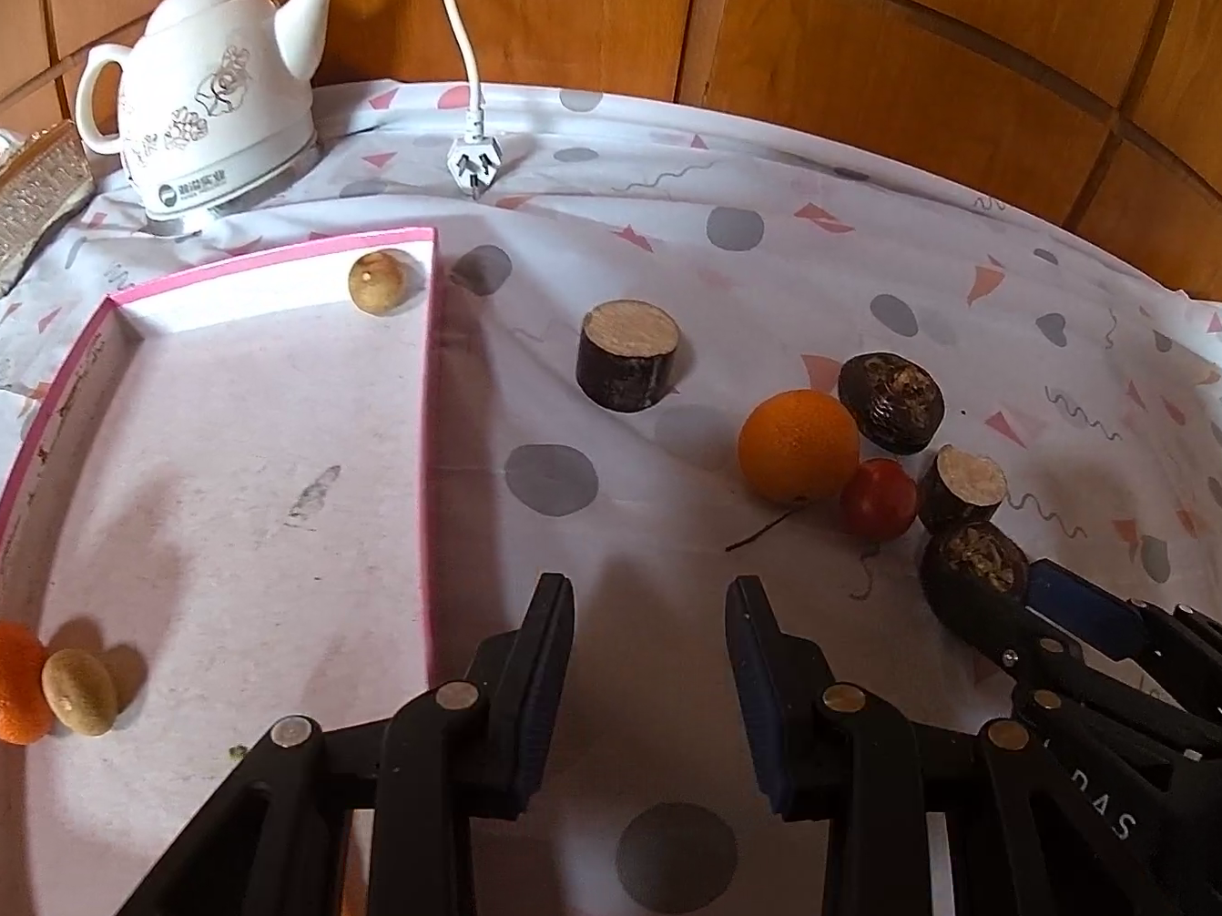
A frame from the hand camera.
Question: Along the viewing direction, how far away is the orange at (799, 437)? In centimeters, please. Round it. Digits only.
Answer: 17

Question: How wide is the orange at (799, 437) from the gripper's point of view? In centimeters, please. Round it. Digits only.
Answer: 4

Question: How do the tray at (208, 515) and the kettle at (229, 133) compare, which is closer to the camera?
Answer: tray

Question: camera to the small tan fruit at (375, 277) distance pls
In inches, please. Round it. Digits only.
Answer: 8

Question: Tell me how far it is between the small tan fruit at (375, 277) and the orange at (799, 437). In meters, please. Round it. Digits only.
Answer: 0.17

